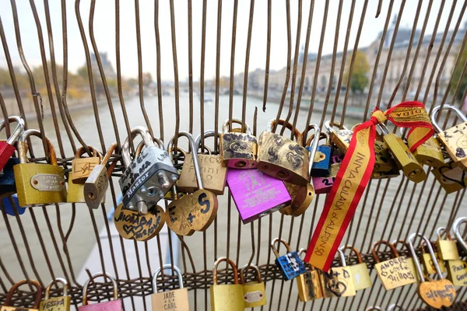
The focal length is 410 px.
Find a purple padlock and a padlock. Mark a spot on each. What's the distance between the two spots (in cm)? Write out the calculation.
Purple padlock: at (256, 193), depth ≈ 34.1 cm
Padlock: at (193, 202), depth ≈ 33.5 cm
Difference across the image ≈ 5.2 cm
Depth difference = 34.1 − 33.5 = 0.6 cm
Total distance = √(difference across the image² + depth difference²) = √(5.2² + 0.6²) = 5.2 cm
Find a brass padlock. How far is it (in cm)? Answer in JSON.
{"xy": [38, 176], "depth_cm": 31.8}
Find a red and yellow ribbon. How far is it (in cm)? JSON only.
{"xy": [359, 178], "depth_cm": 35.5}
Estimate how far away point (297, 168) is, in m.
0.341
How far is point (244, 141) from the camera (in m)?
0.347
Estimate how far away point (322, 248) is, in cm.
38.9
